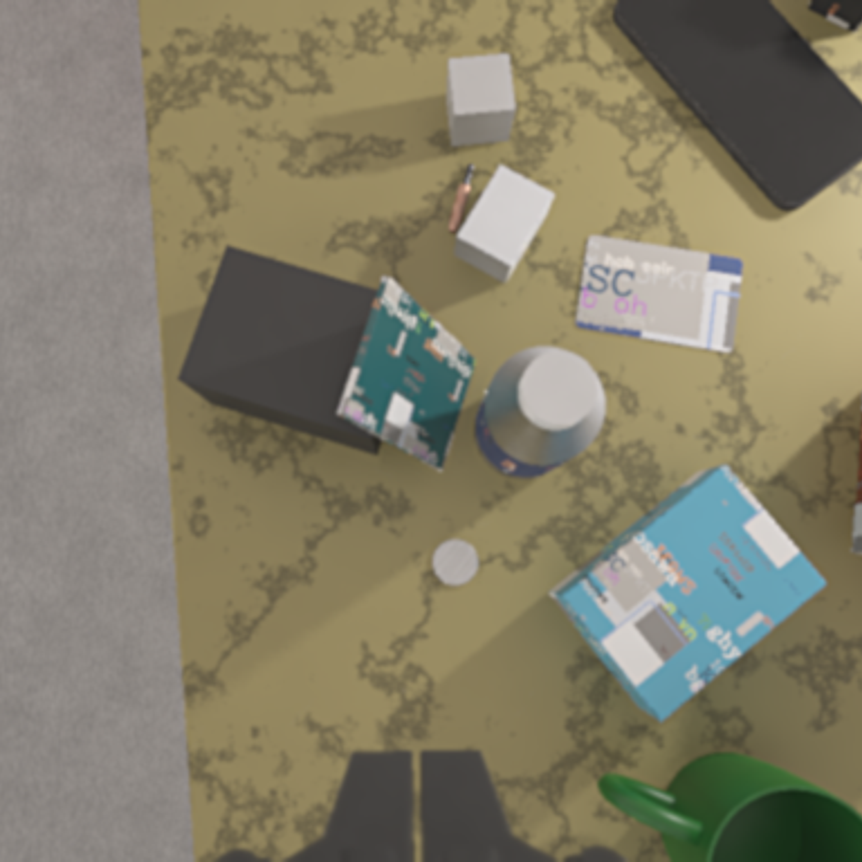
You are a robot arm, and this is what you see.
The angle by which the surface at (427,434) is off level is 63°.
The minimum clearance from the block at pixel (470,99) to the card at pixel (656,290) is 73mm.
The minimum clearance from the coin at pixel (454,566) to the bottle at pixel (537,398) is 41mm.
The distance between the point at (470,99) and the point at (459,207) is 56mm.
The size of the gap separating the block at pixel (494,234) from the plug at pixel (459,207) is 5mm.
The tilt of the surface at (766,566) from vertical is 90°.
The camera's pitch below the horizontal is 81°.
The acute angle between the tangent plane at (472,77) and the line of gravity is 90°.
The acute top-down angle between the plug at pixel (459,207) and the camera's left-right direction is 75°.
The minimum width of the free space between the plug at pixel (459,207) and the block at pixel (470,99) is 14mm.
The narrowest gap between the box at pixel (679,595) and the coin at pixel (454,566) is 39mm.
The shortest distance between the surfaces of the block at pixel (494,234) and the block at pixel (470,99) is 27mm.
